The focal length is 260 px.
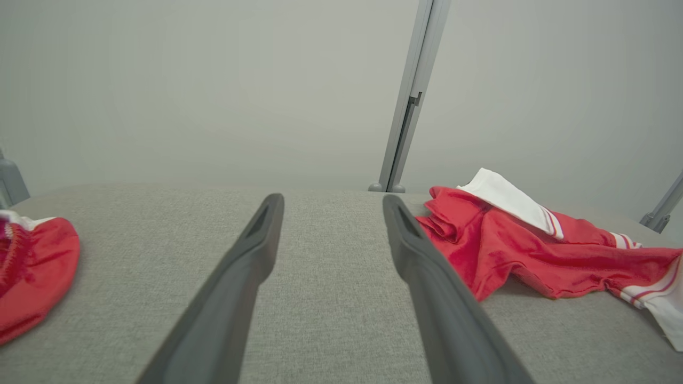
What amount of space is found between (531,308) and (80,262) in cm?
42.5

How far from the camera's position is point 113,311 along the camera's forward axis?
19.3 cm

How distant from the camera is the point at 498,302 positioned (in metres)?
0.24

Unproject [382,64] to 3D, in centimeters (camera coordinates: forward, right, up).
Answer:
(60.4, 9.9, 28.1)

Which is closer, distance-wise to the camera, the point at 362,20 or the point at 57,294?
the point at 57,294

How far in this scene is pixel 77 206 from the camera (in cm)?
31.4

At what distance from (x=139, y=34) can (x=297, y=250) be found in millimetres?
588

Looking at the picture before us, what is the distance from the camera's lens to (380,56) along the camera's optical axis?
595 mm

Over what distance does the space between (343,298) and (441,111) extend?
589 millimetres

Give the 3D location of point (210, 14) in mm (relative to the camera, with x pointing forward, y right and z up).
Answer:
(523, -266, 352)

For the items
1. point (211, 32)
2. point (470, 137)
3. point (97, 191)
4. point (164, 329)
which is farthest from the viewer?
point (470, 137)

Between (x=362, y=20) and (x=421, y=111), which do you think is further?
(x=421, y=111)

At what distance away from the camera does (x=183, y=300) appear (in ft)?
0.69

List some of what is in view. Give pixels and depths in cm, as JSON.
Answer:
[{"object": "garment", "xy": [511, 245], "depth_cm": 30.7}]

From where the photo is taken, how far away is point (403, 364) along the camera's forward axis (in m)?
0.19

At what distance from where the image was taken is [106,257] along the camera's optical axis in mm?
239

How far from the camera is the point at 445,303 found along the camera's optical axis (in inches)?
2.44

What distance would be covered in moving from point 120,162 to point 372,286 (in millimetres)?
724
